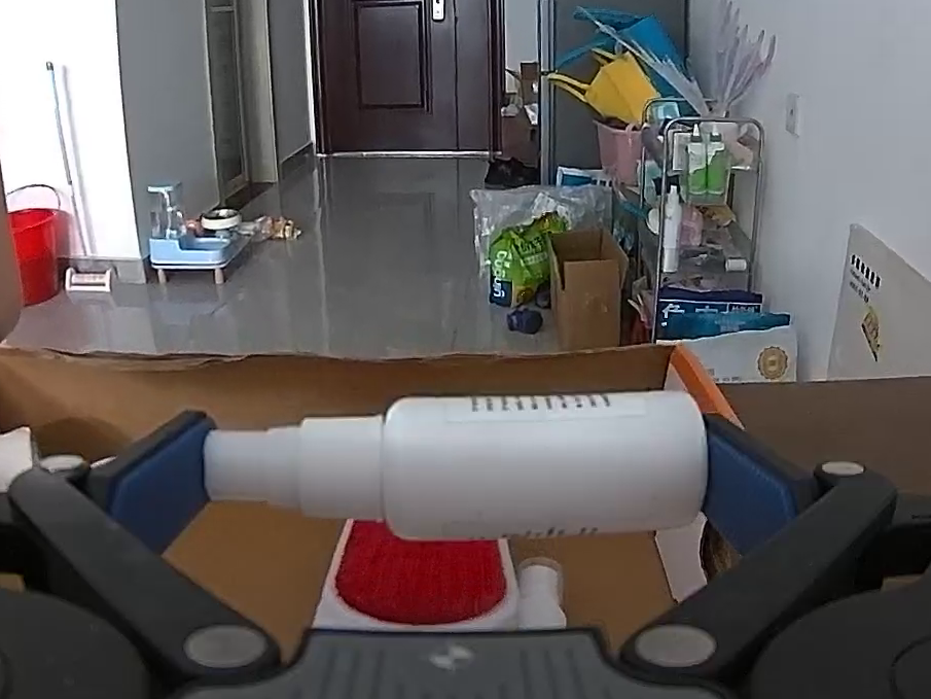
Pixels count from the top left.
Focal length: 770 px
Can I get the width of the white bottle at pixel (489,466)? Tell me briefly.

Just about 2.4 cm.

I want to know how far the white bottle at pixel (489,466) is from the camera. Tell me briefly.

12.2 cm or so.

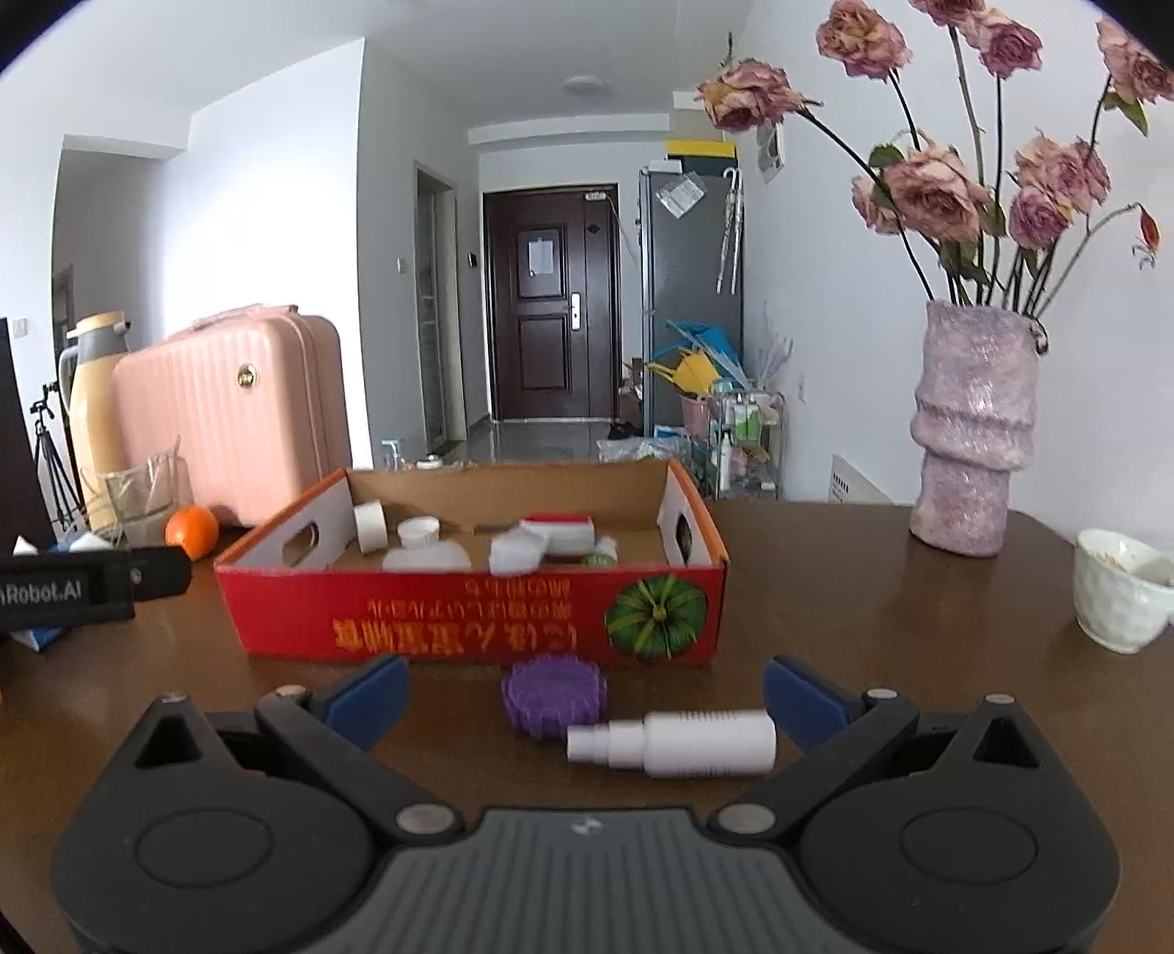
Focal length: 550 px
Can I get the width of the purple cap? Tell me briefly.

Just about 5.3 cm.

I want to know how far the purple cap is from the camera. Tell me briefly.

27.1 cm or so.

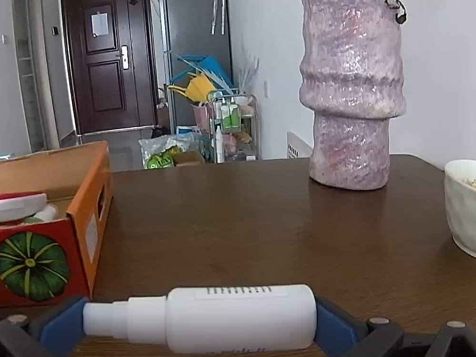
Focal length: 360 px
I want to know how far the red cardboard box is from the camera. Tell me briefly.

23.0 cm or so.

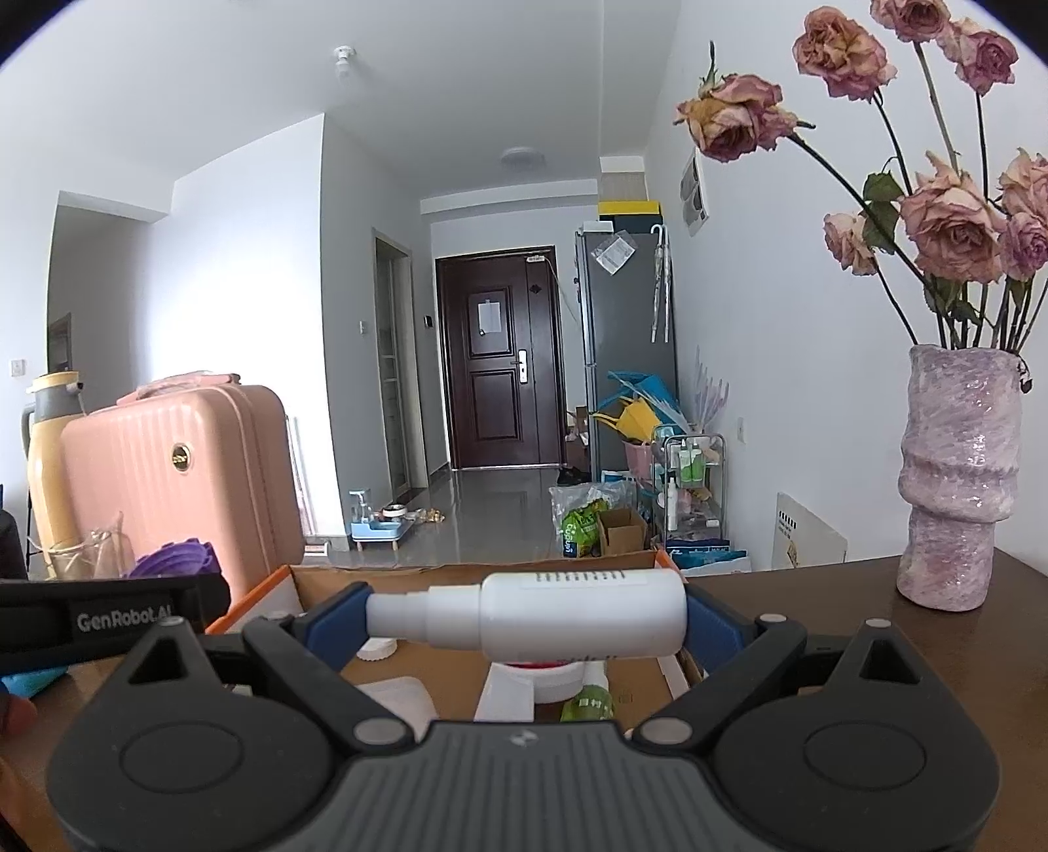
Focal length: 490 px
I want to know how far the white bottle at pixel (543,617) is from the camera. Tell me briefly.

12.2 cm or so.

